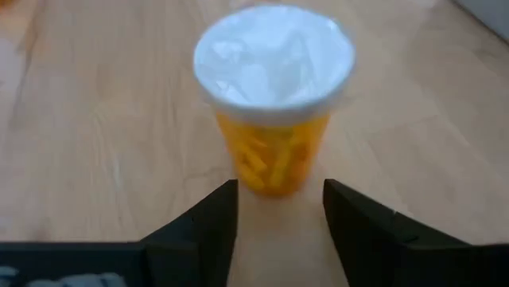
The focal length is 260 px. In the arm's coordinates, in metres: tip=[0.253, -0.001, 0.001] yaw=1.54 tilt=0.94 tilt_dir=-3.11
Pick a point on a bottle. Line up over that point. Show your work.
Bottle: pixel (274, 96)
Where the gripper would land: (280, 188)
Error right in the image ~ -0.001 m
Error up in the image ~ 0.004 m
Image right, in the arm's axes = (cos(yaw), sin(yaw)) = (cos(1.54), sin(1.54)) = (0.031, 1.000)
Image up, in the arm's axes = (-sin(yaw), cos(yaw)) = (-1.000, 0.031)
Move = error right * image right + error up * image up = -0.001 * (0.031, 1.000) + 0.004 * (-1.000, 0.031) = (-0.004, -0.001) m
Goal = tip + move = (0.253, -0.001) + (-0.004, -0.001) = (0.249, -0.002) m
Length of the move = sqrt((-0.004)**2 + (-0.001)**2) = 0.004 m
Lined up before the move (within 0.02 m)? 0.004 < 0.02, so yes
